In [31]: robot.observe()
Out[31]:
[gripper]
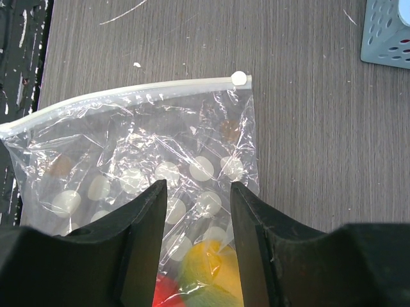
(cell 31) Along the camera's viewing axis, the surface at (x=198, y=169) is 29 centimeters out.
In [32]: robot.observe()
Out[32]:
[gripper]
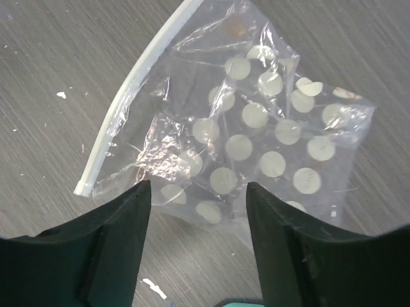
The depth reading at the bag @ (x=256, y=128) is 29 centimeters.
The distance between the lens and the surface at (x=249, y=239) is 28 centimeters.
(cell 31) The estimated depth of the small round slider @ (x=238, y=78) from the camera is 26 centimeters.
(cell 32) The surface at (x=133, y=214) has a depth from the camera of 12 centimeters.
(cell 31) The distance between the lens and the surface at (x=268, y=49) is 31 centimeters.
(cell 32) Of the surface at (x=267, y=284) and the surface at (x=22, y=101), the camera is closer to the surface at (x=267, y=284).
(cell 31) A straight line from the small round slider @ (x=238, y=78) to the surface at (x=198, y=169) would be 11 centimeters long.
